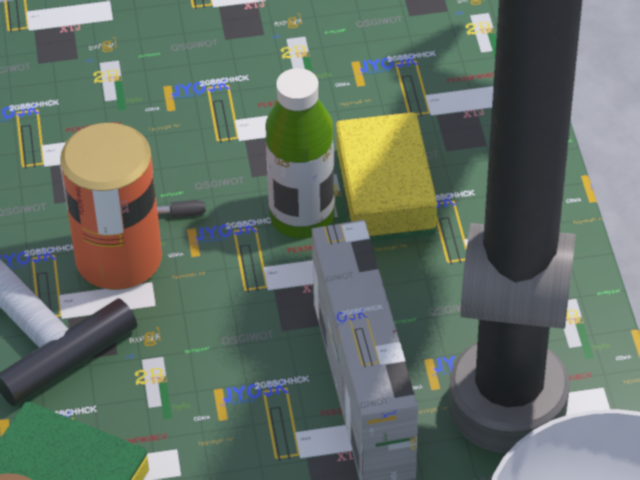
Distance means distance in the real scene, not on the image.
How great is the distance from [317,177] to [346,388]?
0.614 feet

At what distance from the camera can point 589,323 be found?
65.88 inches

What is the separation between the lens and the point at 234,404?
1631 millimetres

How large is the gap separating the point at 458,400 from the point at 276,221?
9.11 inches

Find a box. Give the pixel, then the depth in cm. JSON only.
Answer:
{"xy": [364, 353], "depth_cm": 154.7}

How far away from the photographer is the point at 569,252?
1480 mm

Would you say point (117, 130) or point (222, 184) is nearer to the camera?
point (117, 130)

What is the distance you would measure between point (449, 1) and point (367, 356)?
18.06 inches

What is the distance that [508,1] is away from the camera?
4.330 feet

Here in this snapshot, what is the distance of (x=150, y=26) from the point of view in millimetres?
1886

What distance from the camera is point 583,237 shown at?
1.73 meters

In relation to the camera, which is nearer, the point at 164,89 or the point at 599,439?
the point at 599,439

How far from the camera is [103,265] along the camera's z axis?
1676 millimetres

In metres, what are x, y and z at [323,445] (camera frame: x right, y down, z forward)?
(0.002, 0.147, 1.606)

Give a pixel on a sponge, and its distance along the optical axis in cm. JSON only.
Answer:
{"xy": [386, 176], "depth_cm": 172.3}

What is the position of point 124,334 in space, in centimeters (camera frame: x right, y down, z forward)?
(-14.5, 7.0, 166.2)

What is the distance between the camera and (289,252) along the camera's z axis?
5.653ft

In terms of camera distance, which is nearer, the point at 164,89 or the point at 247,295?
the point at 247,295

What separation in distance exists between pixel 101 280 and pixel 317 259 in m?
0.18
